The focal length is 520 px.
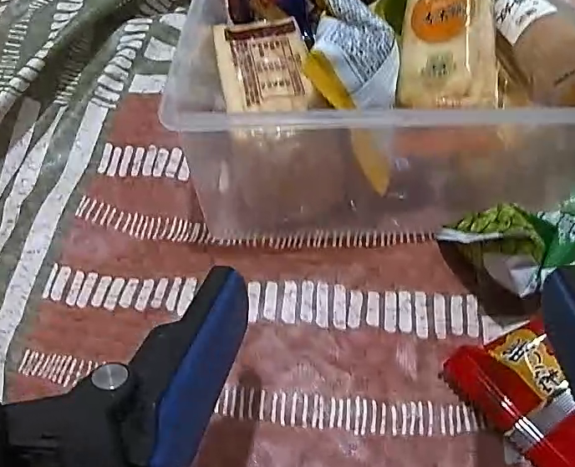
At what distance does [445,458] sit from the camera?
154 millimetres

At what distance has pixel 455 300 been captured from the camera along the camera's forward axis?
19.1 centimetres

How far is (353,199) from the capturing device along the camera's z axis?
19.1 centimetres

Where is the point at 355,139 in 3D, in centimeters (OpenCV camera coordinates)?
(2.2, -3.0, 16.2)

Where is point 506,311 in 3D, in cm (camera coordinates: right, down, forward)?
(8.4, 3.3, 18.8)

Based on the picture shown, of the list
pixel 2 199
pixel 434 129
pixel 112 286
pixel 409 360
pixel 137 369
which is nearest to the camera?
pixel 137 369

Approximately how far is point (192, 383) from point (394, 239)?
13.8cm

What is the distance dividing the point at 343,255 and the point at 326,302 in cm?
2.3

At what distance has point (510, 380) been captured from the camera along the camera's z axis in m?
0.152

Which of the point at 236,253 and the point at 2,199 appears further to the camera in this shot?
the point at 2,199

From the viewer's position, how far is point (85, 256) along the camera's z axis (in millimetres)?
211

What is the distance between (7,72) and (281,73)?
0.539ft

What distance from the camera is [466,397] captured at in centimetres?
16.7

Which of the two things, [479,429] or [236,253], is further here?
[236,253]

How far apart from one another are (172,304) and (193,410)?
105mm

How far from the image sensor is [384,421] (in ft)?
0.542

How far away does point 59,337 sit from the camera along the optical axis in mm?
187

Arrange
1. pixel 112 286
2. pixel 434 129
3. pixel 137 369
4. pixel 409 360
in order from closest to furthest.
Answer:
pixel 137 369, pixel 434 129, pixel 409 360, pixel 112 286

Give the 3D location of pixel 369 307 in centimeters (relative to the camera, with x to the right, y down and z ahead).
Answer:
(3.0, 2.8, 19.0)

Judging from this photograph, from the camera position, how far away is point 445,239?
199 millimetres

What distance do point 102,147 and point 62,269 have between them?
0.223 ft

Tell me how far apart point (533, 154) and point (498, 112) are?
1.04 inches
